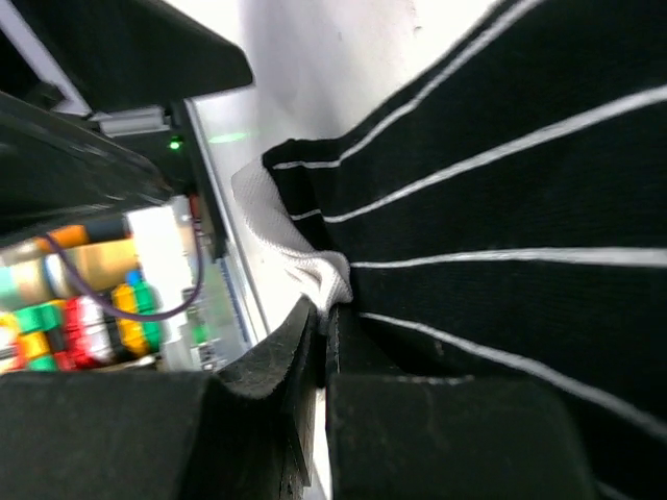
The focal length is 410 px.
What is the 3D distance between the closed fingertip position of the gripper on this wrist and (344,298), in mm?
25

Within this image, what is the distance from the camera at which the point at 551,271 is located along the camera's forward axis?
6.4cm

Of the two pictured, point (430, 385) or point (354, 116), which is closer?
point (430, 385)

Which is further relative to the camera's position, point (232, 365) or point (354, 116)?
point (354, 116)

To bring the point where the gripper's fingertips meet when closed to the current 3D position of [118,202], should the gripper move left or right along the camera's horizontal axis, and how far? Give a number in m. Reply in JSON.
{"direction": "left", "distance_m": 0.053}

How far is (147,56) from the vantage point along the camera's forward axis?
5.65 inches

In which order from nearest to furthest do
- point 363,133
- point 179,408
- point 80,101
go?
point 179,408, point 363,133, point 80,101

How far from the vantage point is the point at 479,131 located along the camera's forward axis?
0.068 meters

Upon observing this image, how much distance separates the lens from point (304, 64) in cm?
14.1

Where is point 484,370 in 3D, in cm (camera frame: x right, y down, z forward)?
(2.8, 2.4, 8.1)

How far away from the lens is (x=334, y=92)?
0.127 metres

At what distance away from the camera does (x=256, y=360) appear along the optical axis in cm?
8.2

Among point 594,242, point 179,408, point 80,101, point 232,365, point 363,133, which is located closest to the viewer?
point 179,408

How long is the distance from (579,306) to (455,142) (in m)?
0.034

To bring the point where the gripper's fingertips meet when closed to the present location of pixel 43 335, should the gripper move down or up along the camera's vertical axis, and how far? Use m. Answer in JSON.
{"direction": "down", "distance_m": 0.369}

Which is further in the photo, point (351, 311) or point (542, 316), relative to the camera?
point (351, 311)

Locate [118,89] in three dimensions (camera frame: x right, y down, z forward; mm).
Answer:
(-85, -61, 155)

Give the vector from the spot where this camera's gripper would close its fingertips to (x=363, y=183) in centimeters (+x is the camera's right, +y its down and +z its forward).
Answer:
(1.1, -3.5, -4.3)

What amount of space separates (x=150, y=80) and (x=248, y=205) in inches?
2.56

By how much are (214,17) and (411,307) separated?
8.50 inches

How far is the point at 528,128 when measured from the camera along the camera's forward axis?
6.0 centimetres

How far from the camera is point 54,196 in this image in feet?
0.346

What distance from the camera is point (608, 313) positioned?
0.188ft

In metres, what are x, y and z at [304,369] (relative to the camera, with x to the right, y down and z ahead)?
(-0.007, 0.023, 0.078)

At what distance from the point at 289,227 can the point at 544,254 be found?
3.42 inches

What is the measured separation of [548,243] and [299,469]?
2.32 inches

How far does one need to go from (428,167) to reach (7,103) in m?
0.092
